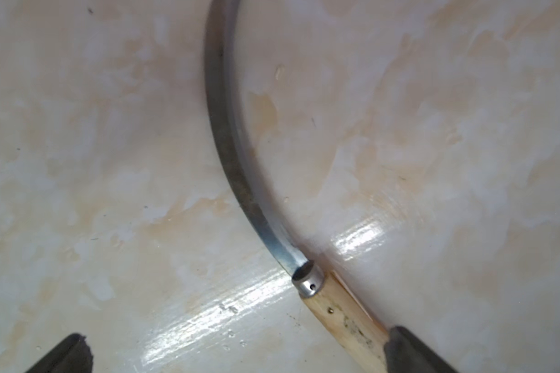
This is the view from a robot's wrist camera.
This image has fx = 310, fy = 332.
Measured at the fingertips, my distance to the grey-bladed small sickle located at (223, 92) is 0.114 meters.
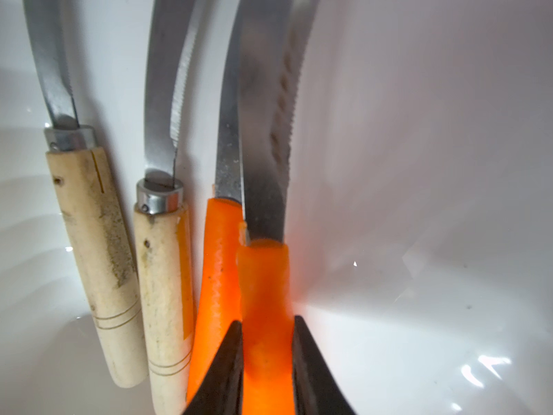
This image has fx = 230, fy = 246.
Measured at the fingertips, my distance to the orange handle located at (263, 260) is 0.038 meters.
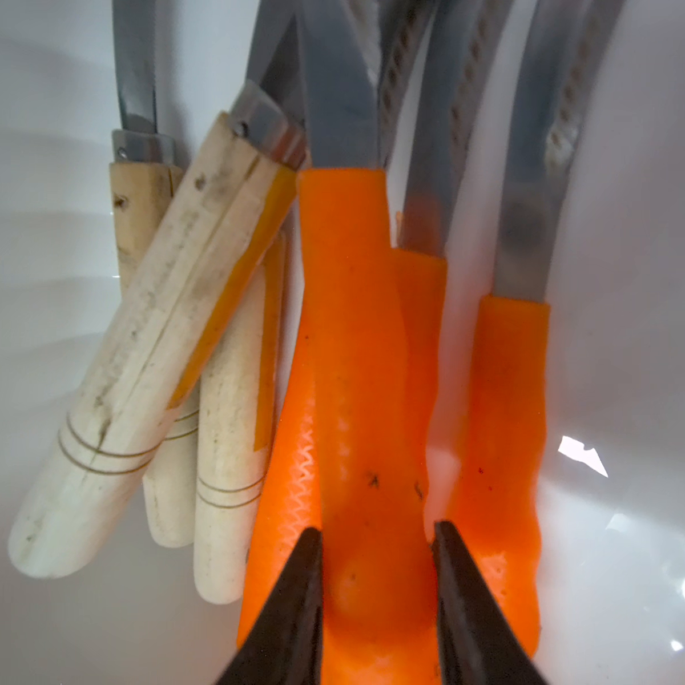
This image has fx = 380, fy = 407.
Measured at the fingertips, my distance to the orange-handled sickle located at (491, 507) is 0.029 meters.
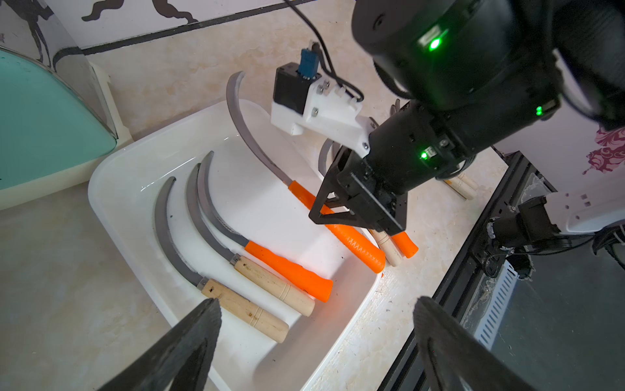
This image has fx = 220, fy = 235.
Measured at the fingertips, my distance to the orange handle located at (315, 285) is 0.253 meters.
